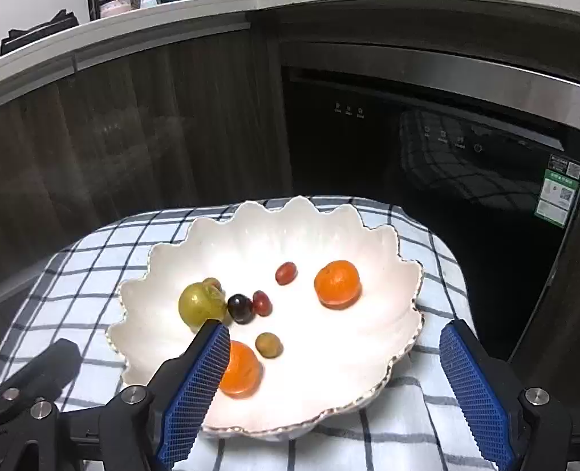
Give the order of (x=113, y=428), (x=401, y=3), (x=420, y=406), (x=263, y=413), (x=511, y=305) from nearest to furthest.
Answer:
(x=113, y=428), (x=420, y=406), (x=263, y=413), (x=401, y=3), (x=511, y=305)

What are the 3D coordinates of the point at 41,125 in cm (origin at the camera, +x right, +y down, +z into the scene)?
(-45.0, -18.8, 48.4)

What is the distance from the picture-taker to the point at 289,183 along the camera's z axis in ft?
2.80

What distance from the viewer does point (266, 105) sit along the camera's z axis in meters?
0.75

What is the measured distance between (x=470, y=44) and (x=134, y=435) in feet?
1.51

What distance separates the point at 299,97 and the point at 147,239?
0.40 meters

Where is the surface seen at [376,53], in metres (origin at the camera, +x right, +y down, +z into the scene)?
(0.122, -0.273, 0.461)

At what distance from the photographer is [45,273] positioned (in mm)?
450

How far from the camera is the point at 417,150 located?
1.607 ft

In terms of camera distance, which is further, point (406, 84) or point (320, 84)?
point (320, 84)

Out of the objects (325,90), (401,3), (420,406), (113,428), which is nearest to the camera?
(113,428)

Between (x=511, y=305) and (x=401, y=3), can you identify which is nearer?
(x=401, y=3)

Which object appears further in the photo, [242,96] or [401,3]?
[242,96]

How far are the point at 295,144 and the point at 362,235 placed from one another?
441 mm

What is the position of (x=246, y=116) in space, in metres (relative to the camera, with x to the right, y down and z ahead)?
(-0.099, -0.259, 0.732)

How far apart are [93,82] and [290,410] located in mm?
597

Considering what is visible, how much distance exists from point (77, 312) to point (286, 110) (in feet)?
1.84

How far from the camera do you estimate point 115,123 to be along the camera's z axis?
0.57 meters

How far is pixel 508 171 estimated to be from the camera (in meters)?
0.37

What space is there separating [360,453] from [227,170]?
25.66 inches

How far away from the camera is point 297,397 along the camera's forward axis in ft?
0.88

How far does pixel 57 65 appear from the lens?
0.46 metres

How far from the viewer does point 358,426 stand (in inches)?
9.62
